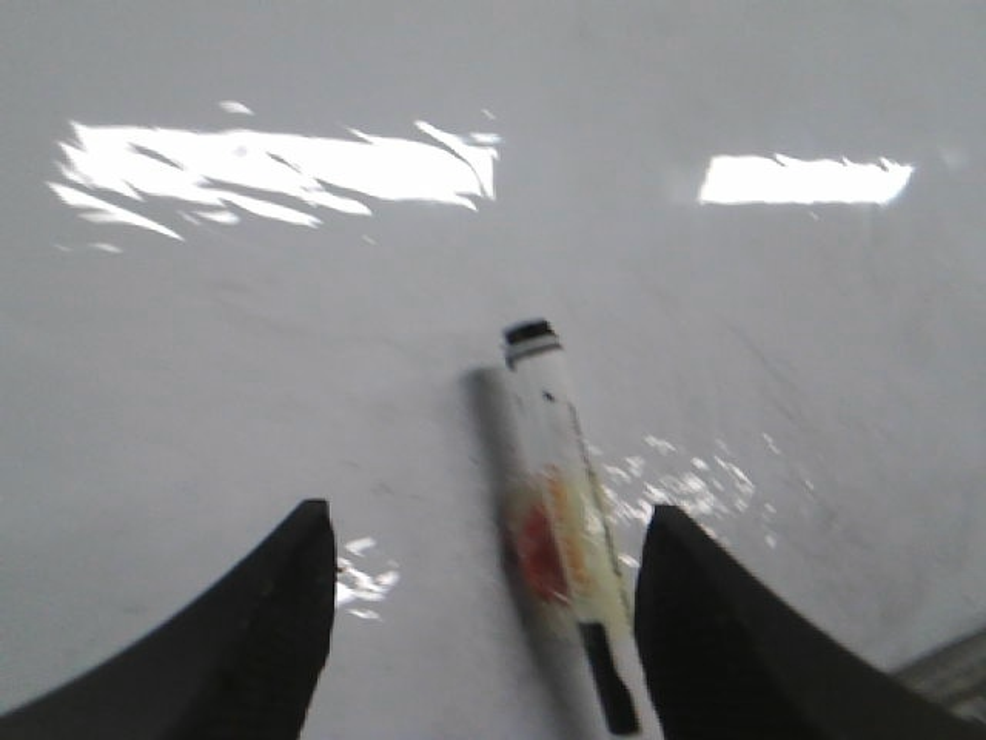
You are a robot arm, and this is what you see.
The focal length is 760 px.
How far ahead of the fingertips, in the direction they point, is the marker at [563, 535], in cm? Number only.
6.7
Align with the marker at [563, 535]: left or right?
right
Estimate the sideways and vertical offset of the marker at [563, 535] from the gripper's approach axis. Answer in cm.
right: 1.9 / down: 4.3
